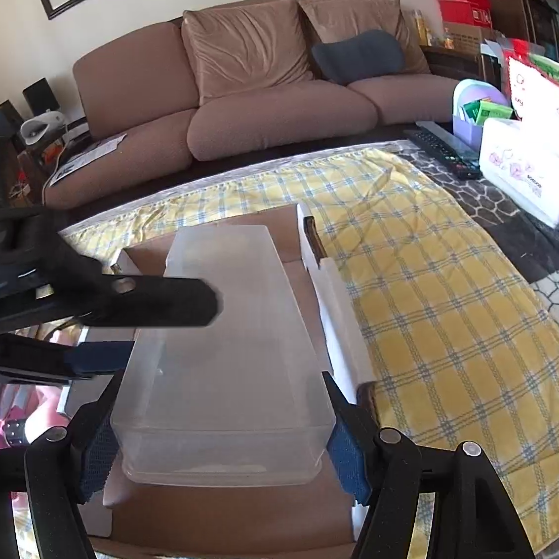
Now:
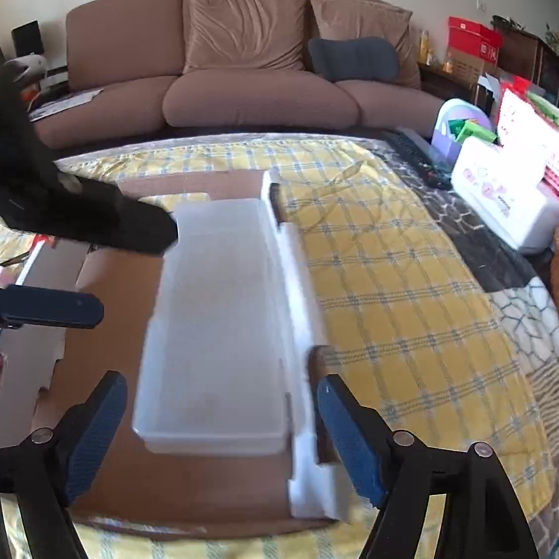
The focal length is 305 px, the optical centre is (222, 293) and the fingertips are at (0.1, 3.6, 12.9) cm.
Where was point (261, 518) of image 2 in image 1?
[326, 545]
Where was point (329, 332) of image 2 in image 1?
[379, 358]
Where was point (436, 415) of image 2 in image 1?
[490, 423]
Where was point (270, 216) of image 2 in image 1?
[309, 251]
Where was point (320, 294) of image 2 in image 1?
[368, 320]
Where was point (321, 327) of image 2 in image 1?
[369, 357]
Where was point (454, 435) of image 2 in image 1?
[509, 441]
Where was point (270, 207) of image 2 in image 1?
[307, 242]
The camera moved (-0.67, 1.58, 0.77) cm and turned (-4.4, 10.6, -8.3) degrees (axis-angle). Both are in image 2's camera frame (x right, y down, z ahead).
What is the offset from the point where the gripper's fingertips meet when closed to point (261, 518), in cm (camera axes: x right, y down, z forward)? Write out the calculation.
In image 1: (326, 545)
Lens distortion: too large to triangulate
Depth by eye: about 12.8 cm
Right of the camera: about 2.1 cm
Down from the camera: about 11.9 cm
Offset = (right, down, depth) - fingertips = (2.1, 11.9, 12.8) - (0.1, 3.6, 12.9) = (2.0, 8.3, -0.1) cm
Between the fingers? no
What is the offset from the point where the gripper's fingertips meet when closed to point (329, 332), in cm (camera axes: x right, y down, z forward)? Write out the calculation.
In image 1: (379, 358)
Lens distortion: too large to triangulate
Depth by eye: about 20.7 cm
Right of the camera: about 7.6 cm
Down from the camera: about 2.7 cm
Offset = (right, down, depth) - fingertips = (7.6, 2.7, 20.7) - (0.1, 3.6, 12.9) = (7.5, -0.9, 7.8) cm
Between the fingers? no
